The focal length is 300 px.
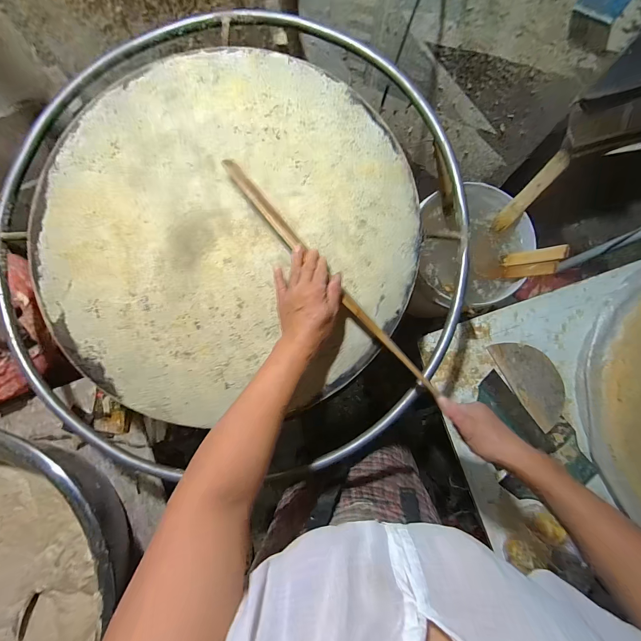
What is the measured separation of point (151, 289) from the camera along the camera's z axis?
497 millimetres

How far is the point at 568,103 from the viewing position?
0.612m

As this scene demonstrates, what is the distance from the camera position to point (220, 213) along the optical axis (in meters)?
0.510

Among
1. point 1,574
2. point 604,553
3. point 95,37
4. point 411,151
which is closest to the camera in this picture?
point 604,553

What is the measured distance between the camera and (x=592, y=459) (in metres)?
0.621

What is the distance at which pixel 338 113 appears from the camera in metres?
0.540

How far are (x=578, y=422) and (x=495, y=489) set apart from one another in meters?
0.229

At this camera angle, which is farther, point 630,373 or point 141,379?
point 630,373

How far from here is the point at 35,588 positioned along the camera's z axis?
59.4 centimetres

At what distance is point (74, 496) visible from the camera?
0.491m

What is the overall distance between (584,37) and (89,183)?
87.3 centimetres

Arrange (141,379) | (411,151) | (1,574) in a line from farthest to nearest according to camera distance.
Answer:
(411,151), (1,574), (141,379)

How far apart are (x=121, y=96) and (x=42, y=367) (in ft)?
1.829

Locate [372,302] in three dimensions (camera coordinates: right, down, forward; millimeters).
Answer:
(86, -27, 493)

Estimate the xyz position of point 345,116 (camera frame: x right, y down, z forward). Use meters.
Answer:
(0.044, -0.351, 0.540)

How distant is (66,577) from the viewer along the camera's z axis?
57.8 centimetres

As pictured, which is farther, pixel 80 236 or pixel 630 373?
pixel 630 373

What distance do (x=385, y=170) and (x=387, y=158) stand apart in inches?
0.87

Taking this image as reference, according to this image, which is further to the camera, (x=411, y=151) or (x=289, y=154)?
(x=411, y=151)

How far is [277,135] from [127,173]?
0.854ft

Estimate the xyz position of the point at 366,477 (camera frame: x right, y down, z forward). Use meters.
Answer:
(0.098, 0.335, 0.628)

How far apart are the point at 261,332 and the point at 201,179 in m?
0.277

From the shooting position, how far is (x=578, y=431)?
2.087 feet
